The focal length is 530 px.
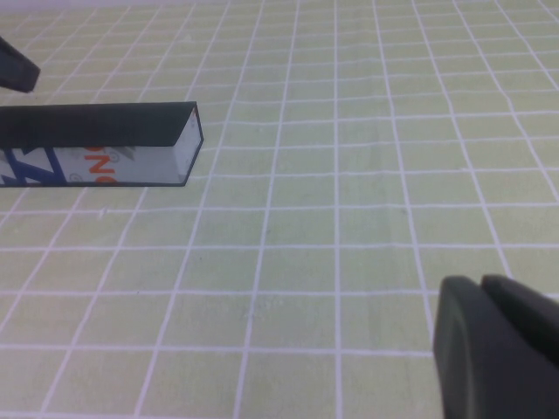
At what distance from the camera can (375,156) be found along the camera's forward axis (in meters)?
0.44

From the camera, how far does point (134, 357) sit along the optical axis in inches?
11.55

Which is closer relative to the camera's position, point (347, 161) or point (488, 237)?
point (488, 237)

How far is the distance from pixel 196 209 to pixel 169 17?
47.0cm

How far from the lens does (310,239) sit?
0.36m

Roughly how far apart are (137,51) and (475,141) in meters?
0.43

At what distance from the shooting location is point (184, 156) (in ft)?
1.40

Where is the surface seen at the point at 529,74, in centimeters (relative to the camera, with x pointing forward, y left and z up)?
(52.2, -24.6, 14.3)

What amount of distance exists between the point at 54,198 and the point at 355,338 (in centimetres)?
26.7

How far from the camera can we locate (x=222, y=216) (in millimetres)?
386

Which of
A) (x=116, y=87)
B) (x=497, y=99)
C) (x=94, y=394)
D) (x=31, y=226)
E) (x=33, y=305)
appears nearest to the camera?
(x=94, y=394)

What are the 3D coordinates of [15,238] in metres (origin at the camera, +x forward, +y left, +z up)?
(0.387, 0.190, -0.013)

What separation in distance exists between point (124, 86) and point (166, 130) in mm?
216

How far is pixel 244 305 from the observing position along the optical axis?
31.8cm

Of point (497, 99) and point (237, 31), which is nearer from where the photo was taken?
point (497, 99)

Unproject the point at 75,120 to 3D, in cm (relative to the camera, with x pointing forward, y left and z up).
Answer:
(43.1, 16.3, 8.1)

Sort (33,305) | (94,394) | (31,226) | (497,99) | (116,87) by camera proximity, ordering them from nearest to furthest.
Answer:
(94,394) < (33,305) < (31,226) < (497,99) < (116,87)

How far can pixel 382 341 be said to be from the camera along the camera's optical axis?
11.48 inches

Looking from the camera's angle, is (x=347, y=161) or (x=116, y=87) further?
(x=116, y=87)

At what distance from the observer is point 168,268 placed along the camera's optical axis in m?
0.35

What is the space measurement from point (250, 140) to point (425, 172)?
0.15 metres

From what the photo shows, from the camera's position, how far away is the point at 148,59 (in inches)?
25.41

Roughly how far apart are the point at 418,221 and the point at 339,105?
0.18 metres
